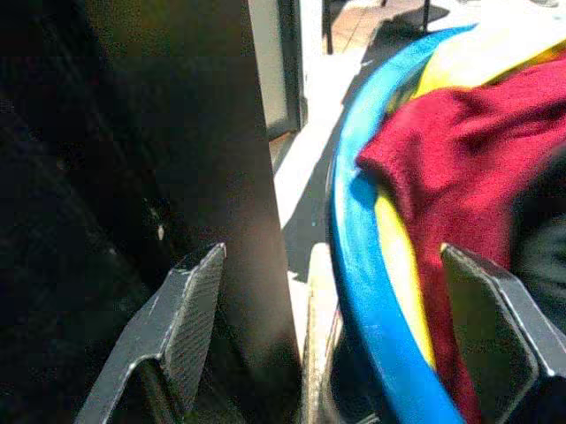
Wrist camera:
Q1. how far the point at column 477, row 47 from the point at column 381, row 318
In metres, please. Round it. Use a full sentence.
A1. The 3D distance between the point at column 477, row 47 and the point at column 381, row 318 comes to 0.15 metres.

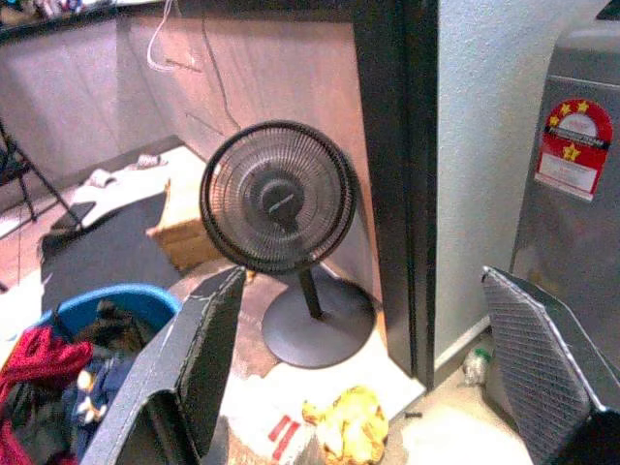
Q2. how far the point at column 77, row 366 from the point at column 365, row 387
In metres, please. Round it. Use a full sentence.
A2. The 3D distance between the point at column 77, row 366 and the point at column 365, row 387 comes to 0.61 metres.

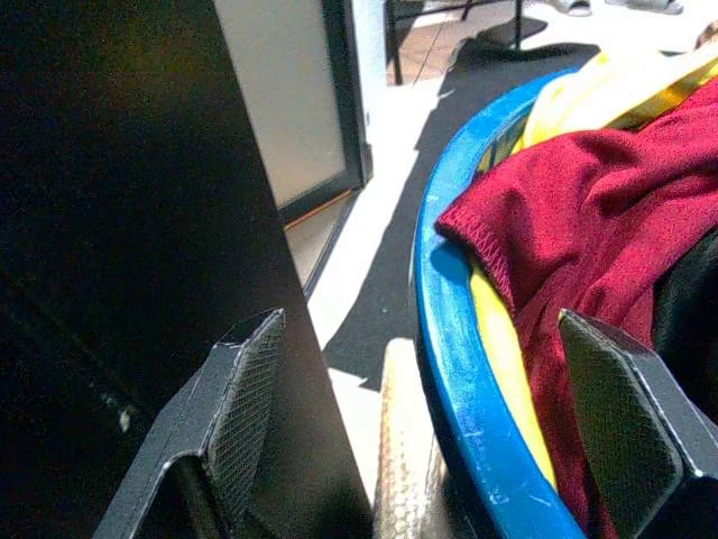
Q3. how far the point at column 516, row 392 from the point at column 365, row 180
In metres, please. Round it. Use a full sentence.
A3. The 3D distance between the point at column 516, row 392 and the point at column 365, row 180 comes to 0.92 metres.

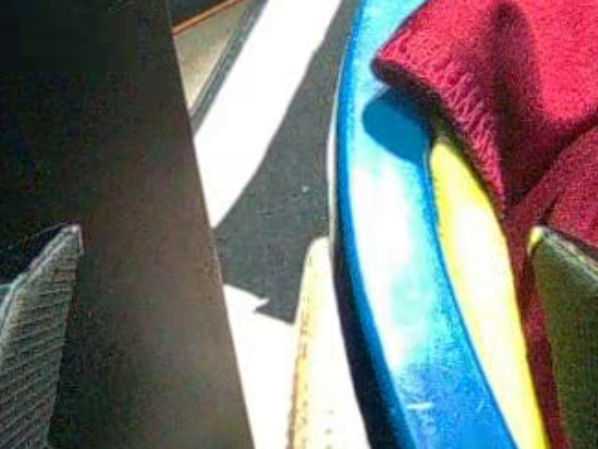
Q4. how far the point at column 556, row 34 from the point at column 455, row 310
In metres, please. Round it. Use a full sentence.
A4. The 3D distance between the point at column 556, row 34 and the point at column 455, row 310 comes to 0.06 metres.

